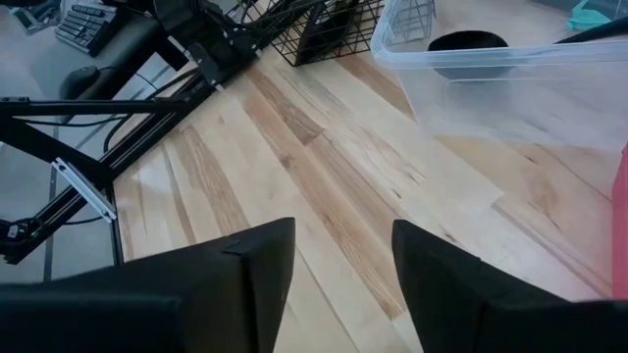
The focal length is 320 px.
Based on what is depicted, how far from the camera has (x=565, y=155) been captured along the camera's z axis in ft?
1.05

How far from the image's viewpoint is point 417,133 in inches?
16.06

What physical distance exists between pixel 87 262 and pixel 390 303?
1.875 ft

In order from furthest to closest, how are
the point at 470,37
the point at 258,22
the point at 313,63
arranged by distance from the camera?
the point at 258,22 → the point at 313,63 → the point at 470,37

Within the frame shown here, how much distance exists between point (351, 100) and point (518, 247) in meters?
0.29

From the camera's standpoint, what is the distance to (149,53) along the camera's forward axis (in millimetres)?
857

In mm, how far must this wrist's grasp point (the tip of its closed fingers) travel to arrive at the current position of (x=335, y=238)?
288

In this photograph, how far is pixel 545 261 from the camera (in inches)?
11.35

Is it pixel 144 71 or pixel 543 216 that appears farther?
pixel 144 71

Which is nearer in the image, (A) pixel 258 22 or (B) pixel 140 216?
(B) pixel 140 216

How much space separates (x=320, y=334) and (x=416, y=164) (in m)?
0.23

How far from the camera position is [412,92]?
1.089ft

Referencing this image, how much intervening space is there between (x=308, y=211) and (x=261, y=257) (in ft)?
1.16

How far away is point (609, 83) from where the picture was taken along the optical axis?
24.1 cm

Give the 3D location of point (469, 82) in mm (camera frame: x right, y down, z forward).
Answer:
(140, -86, 285)

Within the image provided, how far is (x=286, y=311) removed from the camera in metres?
0.38

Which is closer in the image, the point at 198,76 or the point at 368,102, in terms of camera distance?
the point at 368,102

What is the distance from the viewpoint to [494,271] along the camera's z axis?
0.227ft

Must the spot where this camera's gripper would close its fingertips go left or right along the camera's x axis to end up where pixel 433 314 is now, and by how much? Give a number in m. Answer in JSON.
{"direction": "right", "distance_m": 0.019}

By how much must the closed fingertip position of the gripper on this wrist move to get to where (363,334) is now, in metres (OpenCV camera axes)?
(0.041, 0.142, 0.217)

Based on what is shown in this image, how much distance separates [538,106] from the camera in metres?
0.29

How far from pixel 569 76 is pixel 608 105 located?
2.09 inches

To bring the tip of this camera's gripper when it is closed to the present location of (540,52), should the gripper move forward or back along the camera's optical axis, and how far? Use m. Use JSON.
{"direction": "forward", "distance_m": 0.113}

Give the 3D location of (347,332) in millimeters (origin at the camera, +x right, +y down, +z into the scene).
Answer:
(36, 162, 334)

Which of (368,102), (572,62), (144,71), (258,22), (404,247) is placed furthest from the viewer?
(144,71)

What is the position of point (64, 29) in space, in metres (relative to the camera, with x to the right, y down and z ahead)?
(-0.854, -0.510, 1.081)

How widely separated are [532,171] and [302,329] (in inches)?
11.79
